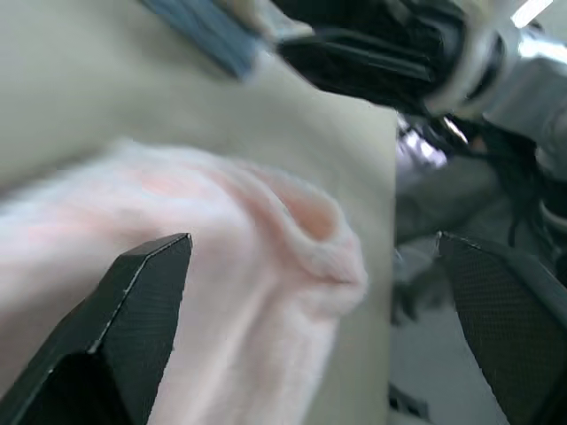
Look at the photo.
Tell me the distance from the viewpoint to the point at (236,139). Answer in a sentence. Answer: The range from the camera to the point at (236,139) is 255 mm.
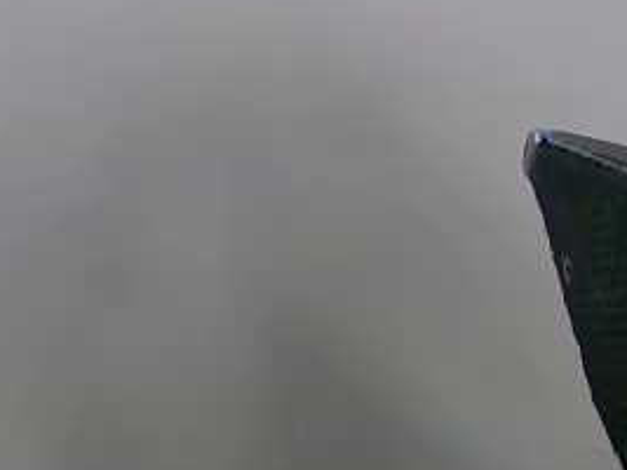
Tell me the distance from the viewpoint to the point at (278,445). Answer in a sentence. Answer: The range from the camera to the point at (278,445) is 159 mm.
